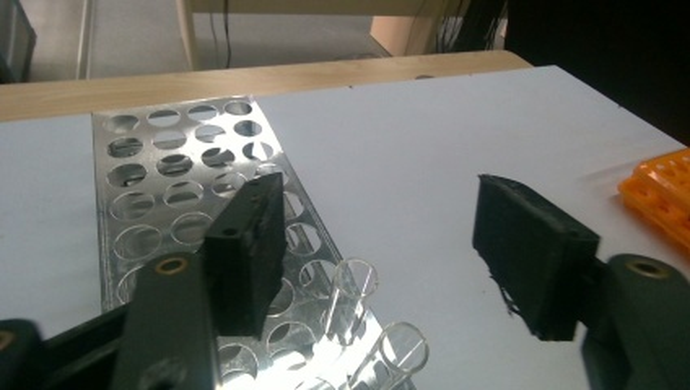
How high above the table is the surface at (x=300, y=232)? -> approx. 0.074 m
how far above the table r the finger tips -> approx. 0.137 m
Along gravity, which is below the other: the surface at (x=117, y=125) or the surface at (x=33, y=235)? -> the surface at (x=33, y=235)
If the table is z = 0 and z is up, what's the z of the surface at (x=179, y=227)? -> approx. 0.074 m
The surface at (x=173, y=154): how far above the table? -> approx. 0.074 m
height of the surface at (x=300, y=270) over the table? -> approx. 0.074 m
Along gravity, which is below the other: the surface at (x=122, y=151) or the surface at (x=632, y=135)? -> the surface at (x=632, y=135)
